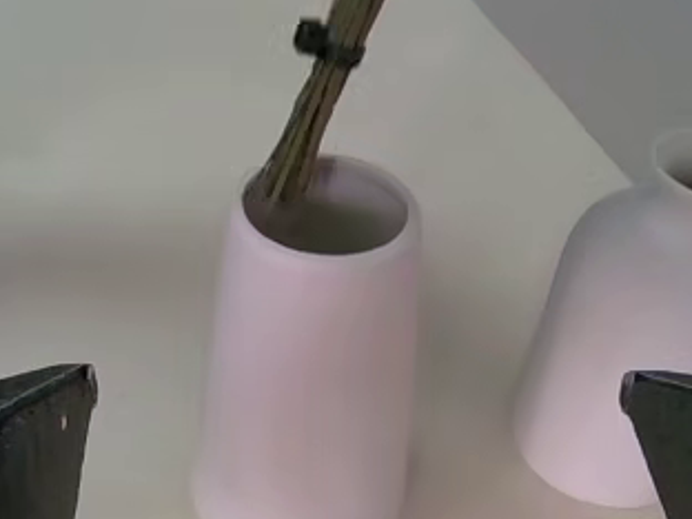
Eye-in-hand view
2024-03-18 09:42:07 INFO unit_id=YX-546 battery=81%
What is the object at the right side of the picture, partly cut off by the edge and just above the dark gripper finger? A pale pinkish vase
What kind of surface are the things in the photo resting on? A plain, pale surface
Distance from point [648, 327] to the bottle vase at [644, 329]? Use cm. 0.2
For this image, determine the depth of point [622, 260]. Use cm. 27.4
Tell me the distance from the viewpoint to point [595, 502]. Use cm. 33.9
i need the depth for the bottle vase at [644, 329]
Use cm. 27.9
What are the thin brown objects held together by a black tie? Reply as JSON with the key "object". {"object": "bundle of stems or sticks"}
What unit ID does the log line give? YX-546
